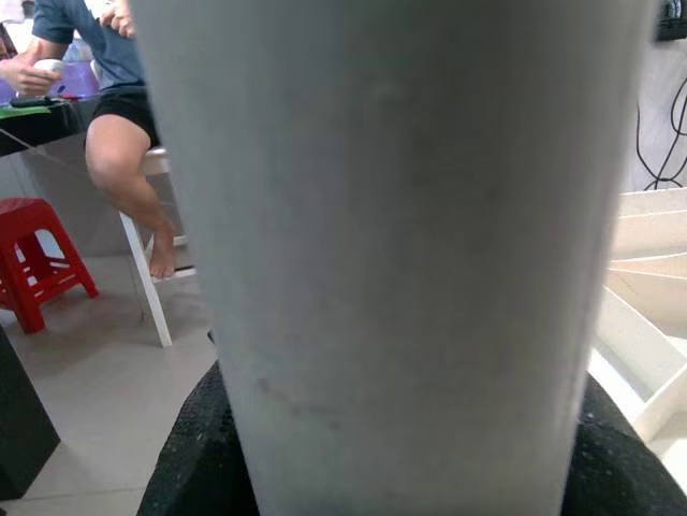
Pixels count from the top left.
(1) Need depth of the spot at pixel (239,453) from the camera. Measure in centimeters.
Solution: About 6 cm
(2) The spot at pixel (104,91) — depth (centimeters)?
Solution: About 106 cm
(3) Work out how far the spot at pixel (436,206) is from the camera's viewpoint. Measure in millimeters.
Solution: About 44 mm
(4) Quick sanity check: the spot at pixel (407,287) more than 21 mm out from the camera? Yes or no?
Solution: Yes
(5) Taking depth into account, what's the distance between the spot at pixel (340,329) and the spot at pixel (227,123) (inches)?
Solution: About 1 in
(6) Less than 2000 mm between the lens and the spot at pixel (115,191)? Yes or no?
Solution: Yes
